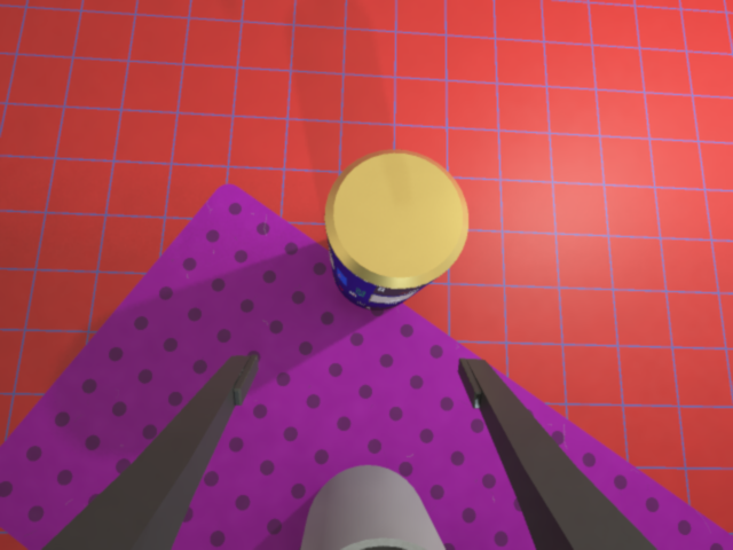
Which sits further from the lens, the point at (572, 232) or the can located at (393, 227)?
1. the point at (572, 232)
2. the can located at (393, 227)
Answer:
1
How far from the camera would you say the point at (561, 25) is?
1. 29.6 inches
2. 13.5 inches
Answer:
2
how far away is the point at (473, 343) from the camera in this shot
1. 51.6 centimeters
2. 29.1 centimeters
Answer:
2
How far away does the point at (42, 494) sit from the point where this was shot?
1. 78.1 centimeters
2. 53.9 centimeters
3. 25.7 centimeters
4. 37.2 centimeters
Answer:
3
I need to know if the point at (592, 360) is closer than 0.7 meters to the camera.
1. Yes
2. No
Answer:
1
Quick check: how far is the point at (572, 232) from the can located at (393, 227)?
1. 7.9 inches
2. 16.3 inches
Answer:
1
